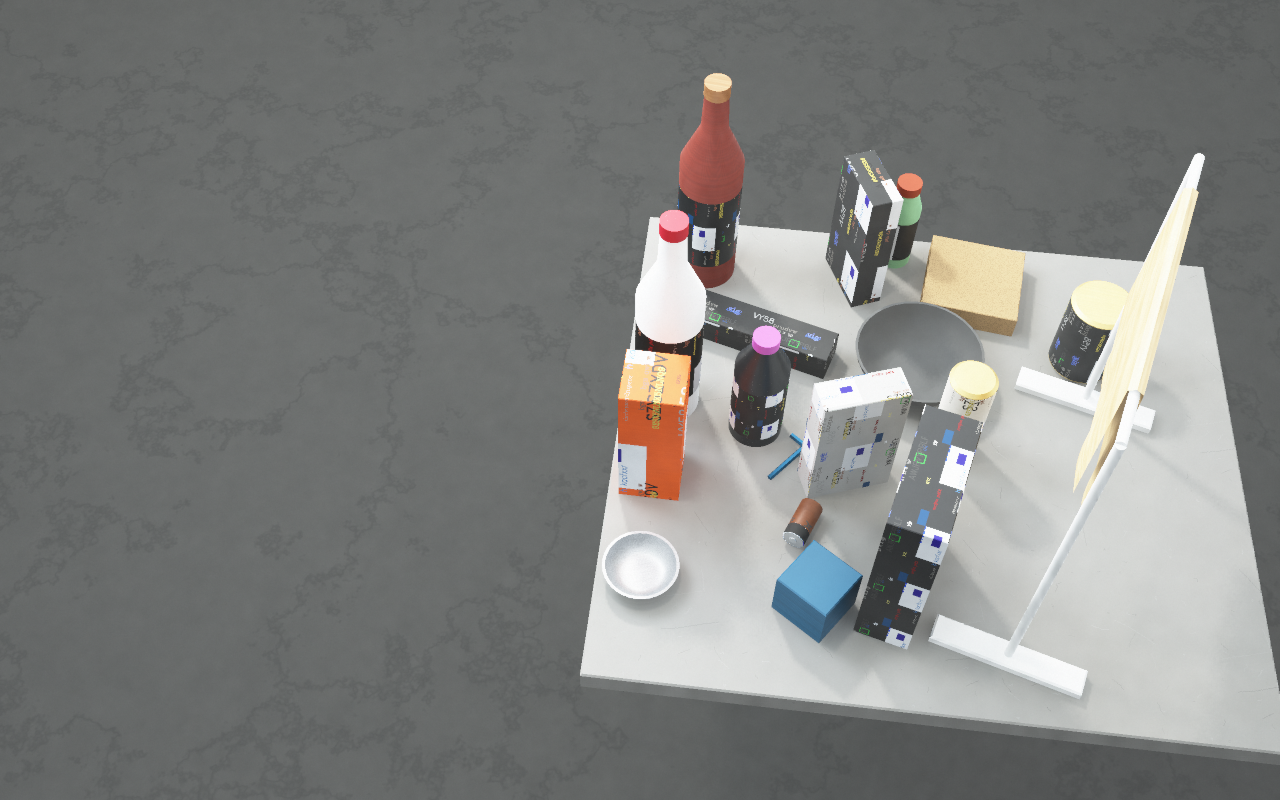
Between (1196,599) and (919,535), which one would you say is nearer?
(919,535)

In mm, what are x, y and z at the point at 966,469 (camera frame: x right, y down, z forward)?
(309, 66, 1258)

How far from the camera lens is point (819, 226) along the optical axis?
8.794 ft

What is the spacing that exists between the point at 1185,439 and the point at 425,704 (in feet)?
3.88

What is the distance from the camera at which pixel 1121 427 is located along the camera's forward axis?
107.2 centimetres

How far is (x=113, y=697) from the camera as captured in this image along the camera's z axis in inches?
81.66

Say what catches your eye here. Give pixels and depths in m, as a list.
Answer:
- box [652,423]: 1.379 m
- bottle [759,389]: 1.449 m

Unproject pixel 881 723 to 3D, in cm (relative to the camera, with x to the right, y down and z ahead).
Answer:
(37.4, 50.2, 206.1)

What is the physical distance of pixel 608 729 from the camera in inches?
80.75

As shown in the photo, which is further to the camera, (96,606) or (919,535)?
(96,606)

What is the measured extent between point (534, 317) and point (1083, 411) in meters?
1.22

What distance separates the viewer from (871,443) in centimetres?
143.4

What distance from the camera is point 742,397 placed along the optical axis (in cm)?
147.5

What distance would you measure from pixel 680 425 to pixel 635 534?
0.480ft

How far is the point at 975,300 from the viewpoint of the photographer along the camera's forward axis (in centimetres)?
163.3

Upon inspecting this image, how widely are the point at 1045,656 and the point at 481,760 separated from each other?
966 mm

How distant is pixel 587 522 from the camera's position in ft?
7.44

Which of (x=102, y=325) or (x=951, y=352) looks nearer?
(x=951, y=352)
